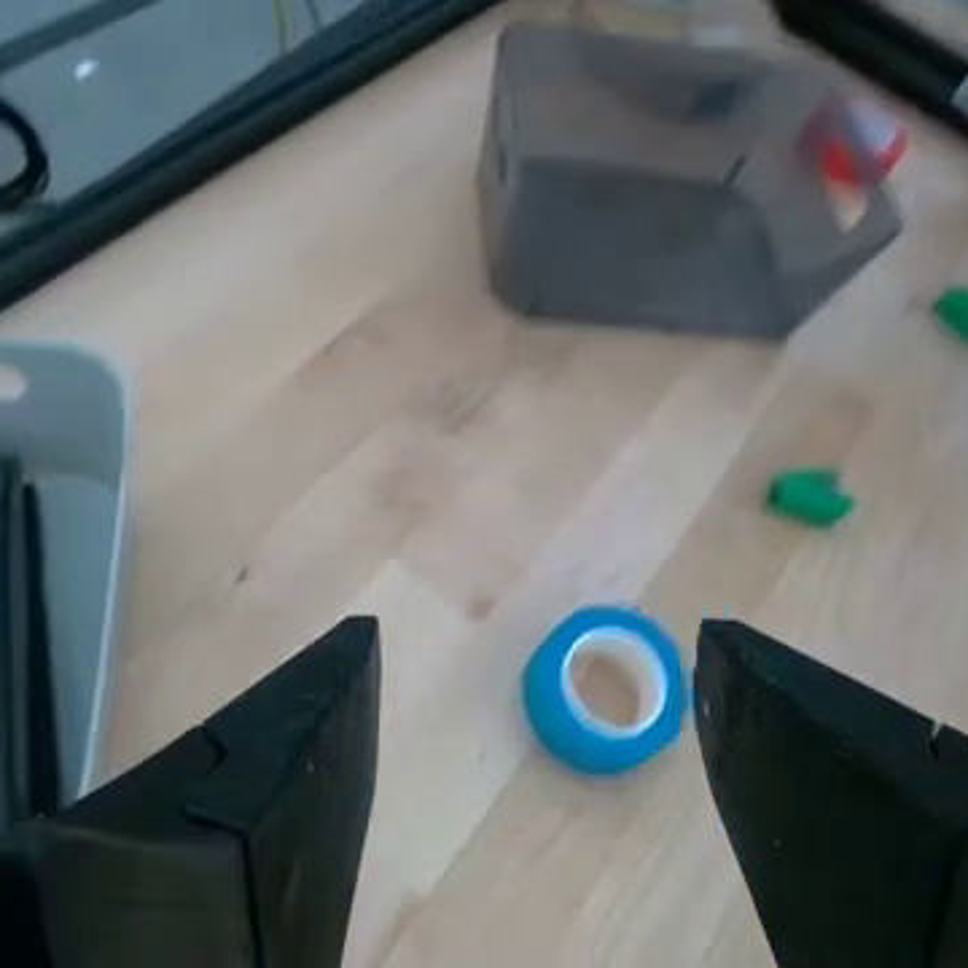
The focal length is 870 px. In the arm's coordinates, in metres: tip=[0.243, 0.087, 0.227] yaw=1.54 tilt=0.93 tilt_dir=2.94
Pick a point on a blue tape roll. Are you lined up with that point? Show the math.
Blue tape roll: pixel (606, 684)
Spot straight below the gripper: (329, 898)
Offset right in the picture ~ 0.107 m
Offset up in the picture ~ 0.083 m
Picture right, in the arm's axes = (cos(yaw), sin(yaw)) = (cos(1.54), sin(1.54)) = (0.031, 1.000)
Picture up, in the arm's axes = (-sin(yaw), cos(yaw)) = (-1.000, 0.031)
Move = offset right * picture right + offset up * picture up = 0.107 * (0.031, 1.000) + 0.083 * (-1.000, 0.031) = (-0.080, 0.110) m
New position = tip + move = (0.243, 0.087) + (-0.080, 0.110) = (0.163, 0.197) m
Distance to move = sqrt((-0.080)**2 + 0.110**2) = 0.136 m
Lined up (within 0.02 m)? 0.136 >= 0.02, so no
